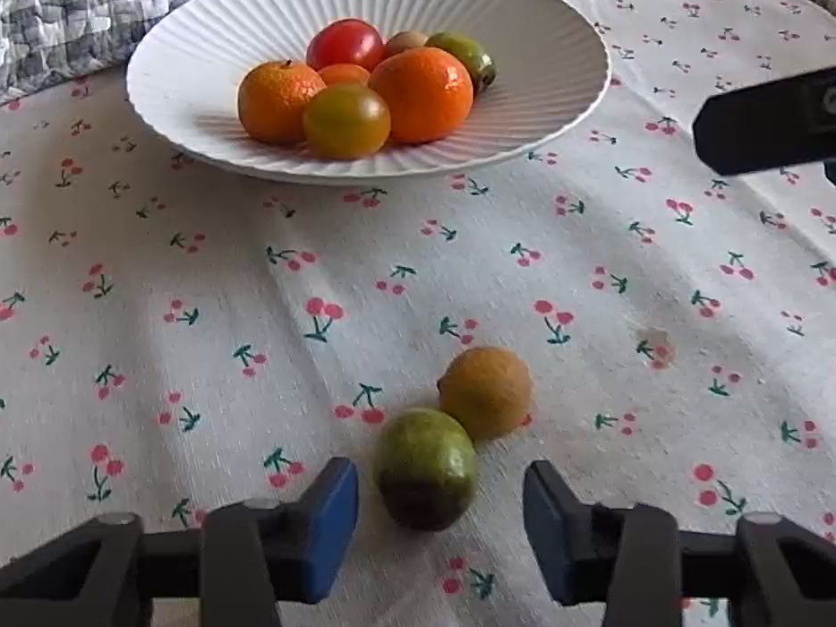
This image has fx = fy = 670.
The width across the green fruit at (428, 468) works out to 2.4 centimeters.
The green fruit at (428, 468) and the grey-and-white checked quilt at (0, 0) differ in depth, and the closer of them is the green fruit.
